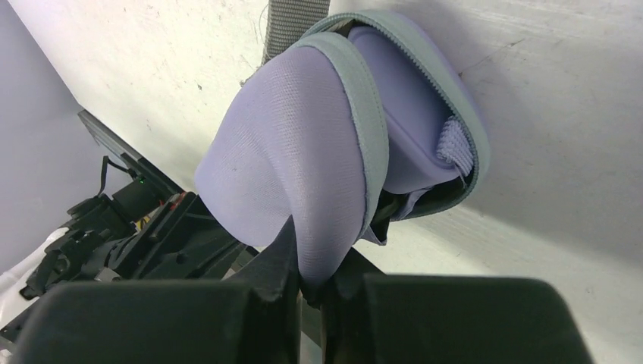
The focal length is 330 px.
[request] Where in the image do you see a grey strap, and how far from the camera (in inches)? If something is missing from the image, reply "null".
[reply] [292, 19], 5.3 inches
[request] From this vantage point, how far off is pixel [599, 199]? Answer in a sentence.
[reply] The distance from the camera to pixel [599, 199] is 3.9 inches.
